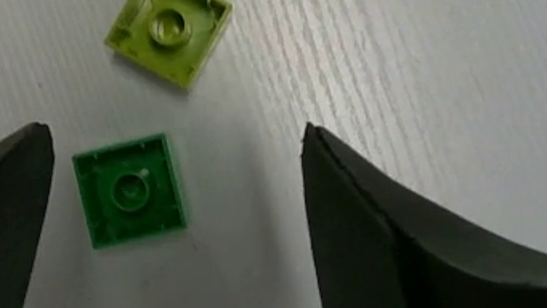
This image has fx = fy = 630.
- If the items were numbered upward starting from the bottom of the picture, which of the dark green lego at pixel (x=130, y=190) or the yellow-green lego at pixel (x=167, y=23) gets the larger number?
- the yellow-green lego
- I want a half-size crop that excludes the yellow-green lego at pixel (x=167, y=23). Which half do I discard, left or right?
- left
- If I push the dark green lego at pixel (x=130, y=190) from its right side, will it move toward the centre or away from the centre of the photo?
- away from the centre
